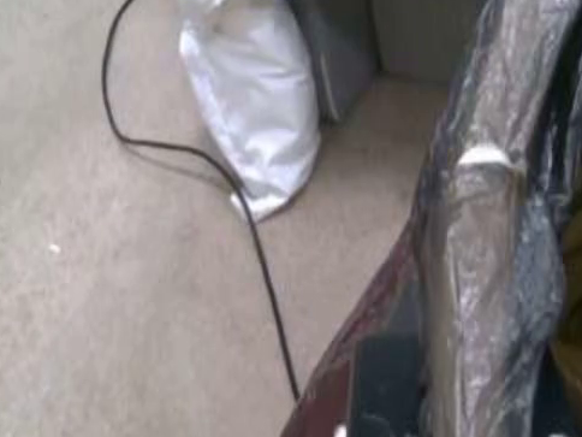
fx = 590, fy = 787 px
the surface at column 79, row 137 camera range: 37.7 inches.
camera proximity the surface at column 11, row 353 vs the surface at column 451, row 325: The surface at column 451, row 325.
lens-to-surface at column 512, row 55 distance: 4.6 inches.
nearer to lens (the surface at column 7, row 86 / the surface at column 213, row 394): The surface at column 213, row 394.
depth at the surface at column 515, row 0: 4.7 inches.
